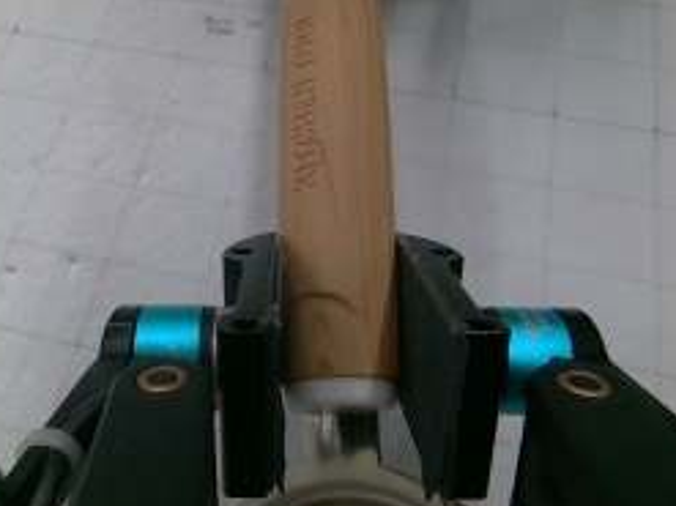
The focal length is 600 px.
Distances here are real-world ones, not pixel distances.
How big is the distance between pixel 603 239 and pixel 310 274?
0.269 ft

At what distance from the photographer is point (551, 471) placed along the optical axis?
0.066 m

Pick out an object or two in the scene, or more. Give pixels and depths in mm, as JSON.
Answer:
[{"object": "wooden handle", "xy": [329, 146], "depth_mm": 91}]

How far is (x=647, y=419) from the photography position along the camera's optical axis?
0.212 feet

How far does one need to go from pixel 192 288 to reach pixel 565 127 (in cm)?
9.7

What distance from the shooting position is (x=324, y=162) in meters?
0.090

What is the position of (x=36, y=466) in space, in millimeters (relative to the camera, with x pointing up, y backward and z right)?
(-23, -60, -32)

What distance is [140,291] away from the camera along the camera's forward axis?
0.422 ft

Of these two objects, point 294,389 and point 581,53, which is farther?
point 581,53

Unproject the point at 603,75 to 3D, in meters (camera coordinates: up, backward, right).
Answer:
(0.044, -0.155, 0.066)

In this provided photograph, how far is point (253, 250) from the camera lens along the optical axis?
9.1 cm

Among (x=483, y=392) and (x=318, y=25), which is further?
(x=318, y=25)

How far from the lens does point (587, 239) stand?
0.453 ft

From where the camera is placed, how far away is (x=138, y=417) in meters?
0.060

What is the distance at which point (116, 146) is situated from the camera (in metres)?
0.142

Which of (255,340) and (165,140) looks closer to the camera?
(255,340)

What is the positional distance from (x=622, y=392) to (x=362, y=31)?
0.067m

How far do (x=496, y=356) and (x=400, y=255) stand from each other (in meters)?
0.024
